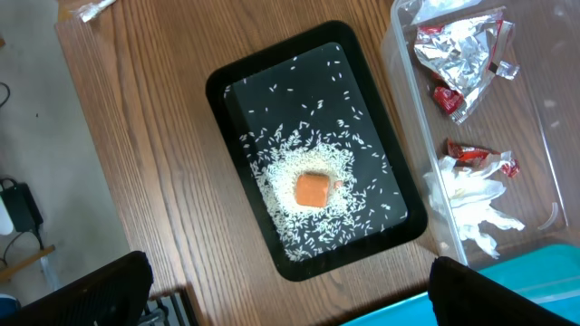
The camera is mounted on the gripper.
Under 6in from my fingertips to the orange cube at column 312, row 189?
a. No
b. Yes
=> a.
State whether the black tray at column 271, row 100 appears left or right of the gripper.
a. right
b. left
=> b.
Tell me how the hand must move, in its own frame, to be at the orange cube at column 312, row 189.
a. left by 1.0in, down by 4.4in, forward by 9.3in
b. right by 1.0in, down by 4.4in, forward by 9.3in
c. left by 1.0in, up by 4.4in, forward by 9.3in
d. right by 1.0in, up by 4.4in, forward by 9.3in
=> b.
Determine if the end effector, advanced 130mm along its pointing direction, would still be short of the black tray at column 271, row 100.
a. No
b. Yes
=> b.
